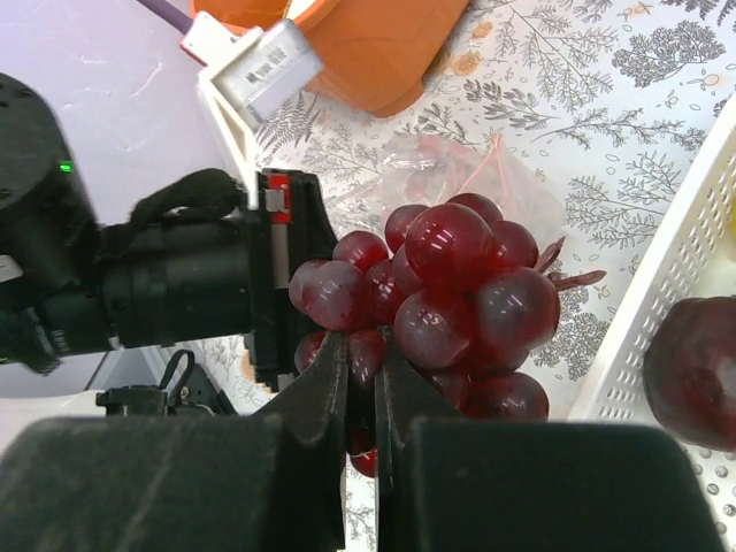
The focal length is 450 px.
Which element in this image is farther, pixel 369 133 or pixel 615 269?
pixel 369 133

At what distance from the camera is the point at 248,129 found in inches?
6.94

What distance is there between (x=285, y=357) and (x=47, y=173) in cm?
11.6

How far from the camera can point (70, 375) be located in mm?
734

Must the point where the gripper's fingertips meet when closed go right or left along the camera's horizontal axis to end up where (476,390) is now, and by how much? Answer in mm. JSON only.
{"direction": "right", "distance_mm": 32}

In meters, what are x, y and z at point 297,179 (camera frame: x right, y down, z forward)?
(-0.030, -0.042, 0.190)

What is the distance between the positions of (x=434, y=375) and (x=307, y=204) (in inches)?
4.18

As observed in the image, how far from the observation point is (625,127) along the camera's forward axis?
1.176ft

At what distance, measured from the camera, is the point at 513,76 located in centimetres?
43.1

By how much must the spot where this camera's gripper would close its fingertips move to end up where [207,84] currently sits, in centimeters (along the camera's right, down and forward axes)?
(-5.8, -9.2, 1.8)

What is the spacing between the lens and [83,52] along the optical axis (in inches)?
20.73

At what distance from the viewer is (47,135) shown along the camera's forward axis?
0.400 ft

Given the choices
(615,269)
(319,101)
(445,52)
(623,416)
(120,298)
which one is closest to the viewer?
(120,298)

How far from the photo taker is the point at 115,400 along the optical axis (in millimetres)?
433

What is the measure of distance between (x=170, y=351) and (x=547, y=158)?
54.9 cm

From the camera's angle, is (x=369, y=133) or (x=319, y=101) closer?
(x=369, y=133)

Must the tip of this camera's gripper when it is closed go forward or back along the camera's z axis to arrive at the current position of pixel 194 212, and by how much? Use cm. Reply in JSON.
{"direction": "forward", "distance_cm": 4.5}

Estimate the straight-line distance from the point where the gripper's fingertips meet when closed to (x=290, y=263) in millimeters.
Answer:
61

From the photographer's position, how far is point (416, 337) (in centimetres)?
11.5

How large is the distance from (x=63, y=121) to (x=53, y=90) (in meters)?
0.036

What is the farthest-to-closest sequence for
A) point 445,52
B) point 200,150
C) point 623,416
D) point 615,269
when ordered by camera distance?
point 200,150, point 445,52, point 615,269, point 623,416

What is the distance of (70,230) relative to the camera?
14.1 cm

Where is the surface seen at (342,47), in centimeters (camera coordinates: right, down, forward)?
(-2.4, -20.9, 40.2)

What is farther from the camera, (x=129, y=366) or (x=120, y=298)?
(x=129, y=366)

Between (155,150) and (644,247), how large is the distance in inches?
23.77

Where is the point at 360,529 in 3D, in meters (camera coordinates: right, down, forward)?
(-0.007, 0.221, 0.400)

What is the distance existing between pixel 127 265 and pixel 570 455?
0.609ft
